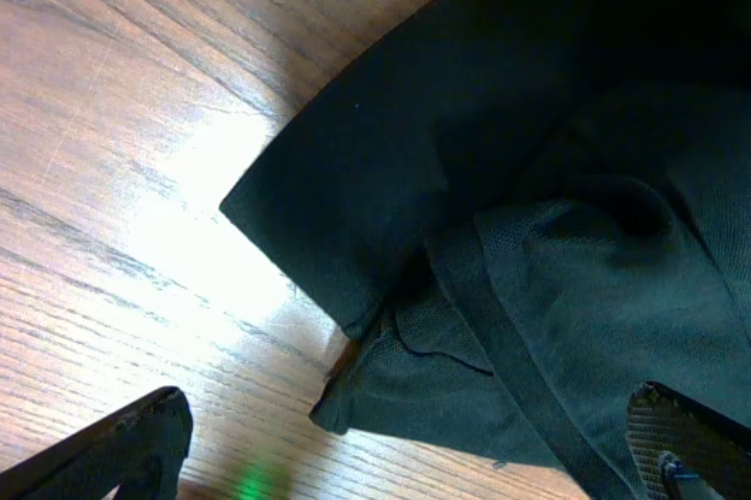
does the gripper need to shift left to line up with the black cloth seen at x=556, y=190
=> No.
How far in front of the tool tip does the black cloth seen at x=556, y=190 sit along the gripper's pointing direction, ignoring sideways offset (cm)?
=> About 8.8 cm.
